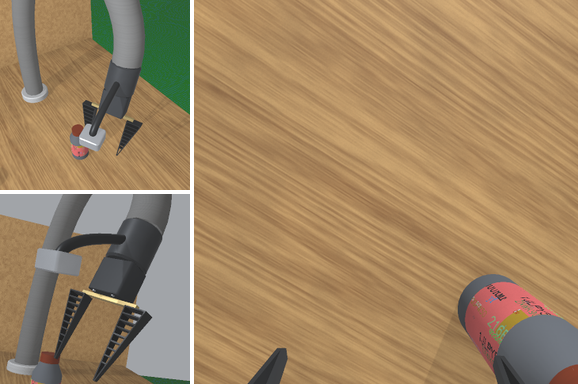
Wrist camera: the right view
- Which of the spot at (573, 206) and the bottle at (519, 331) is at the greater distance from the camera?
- The spot at (573, 206)
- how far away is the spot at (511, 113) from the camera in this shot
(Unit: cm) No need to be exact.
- 21 centimeters
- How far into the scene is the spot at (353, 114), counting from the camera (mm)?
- 204 millimeters
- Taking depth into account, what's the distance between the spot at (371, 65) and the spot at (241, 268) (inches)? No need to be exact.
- 6 inches
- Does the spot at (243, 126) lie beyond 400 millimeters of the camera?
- No
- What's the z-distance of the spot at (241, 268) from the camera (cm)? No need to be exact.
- 21 centimeters
